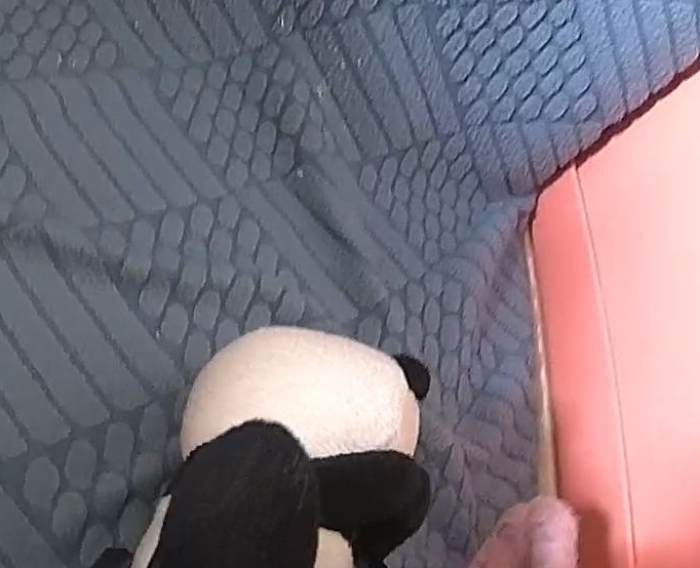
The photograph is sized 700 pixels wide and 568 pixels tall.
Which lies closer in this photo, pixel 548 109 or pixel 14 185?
pixel 14 185

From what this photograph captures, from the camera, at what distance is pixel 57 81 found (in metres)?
0.247

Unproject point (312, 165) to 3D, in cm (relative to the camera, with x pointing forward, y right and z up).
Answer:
(29.5, -1.4, 4.6)

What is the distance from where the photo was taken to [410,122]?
326 mm

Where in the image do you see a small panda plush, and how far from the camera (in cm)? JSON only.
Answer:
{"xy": [243, 564], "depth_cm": 11.9}

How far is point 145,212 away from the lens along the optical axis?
9.48 inches

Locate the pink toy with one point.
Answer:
(537,556)

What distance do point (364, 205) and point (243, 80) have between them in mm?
68

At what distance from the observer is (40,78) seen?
0.243m

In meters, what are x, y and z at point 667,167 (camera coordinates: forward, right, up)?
(0.317, 0.139, 0.054)

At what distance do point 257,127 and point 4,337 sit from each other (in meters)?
0.136

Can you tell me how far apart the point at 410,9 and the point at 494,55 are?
0.140ft

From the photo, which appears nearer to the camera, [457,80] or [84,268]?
[84,268]

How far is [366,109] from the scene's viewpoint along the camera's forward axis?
31.5 cm

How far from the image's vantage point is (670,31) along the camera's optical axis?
305 mm

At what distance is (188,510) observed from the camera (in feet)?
0.403

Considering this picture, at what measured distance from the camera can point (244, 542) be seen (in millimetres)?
120

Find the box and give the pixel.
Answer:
(695,411)

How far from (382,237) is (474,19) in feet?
0.329
